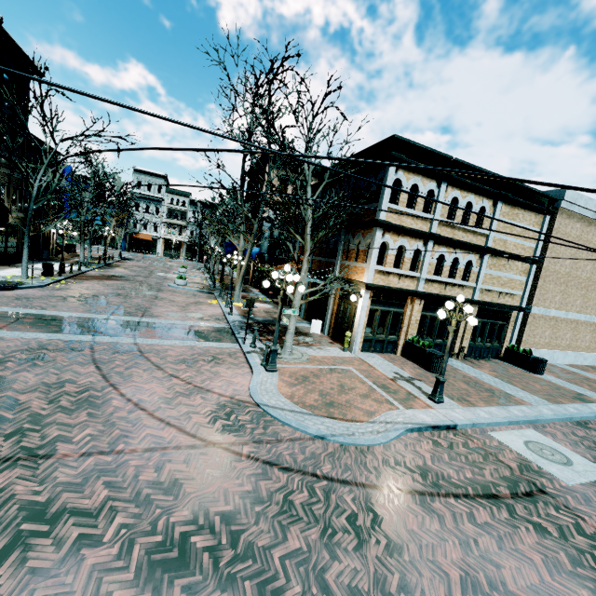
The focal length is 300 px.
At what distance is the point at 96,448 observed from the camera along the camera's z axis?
18.4 ft

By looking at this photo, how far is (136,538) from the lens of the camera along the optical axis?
411cm

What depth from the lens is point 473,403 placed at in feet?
34.7

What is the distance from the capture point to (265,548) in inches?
169

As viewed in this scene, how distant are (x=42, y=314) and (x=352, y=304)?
13.7m

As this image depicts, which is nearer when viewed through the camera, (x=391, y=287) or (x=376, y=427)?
(x=376, y=427)

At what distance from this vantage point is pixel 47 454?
525 centimetres

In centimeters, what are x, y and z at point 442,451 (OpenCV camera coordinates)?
(364, 385, 748)

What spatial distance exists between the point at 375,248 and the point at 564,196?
42.9ft

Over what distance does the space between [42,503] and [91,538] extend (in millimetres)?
1068

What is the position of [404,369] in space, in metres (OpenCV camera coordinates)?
(4.70, 3.14, 13.14)

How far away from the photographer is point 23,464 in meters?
4.98

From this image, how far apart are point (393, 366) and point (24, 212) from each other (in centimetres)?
2982

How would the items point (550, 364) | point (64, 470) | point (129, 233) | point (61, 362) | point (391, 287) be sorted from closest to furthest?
1. point (64, 470)
2. point (61, 362)
3. point (391, 287)
4. point (550, 364)
5. point (129, 233)

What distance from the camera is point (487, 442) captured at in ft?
27.1

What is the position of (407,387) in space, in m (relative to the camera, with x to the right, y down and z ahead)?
(4.01, 3.30, 10.93)

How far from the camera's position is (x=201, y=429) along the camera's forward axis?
264 inches

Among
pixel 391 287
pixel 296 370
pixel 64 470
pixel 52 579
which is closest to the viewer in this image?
pixel 52 579

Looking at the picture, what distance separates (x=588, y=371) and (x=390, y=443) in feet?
67.1

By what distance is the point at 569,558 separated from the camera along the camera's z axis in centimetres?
497

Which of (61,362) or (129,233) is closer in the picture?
(61,362)

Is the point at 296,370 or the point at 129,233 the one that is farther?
the point at 129,233

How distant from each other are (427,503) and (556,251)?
19.3 metres
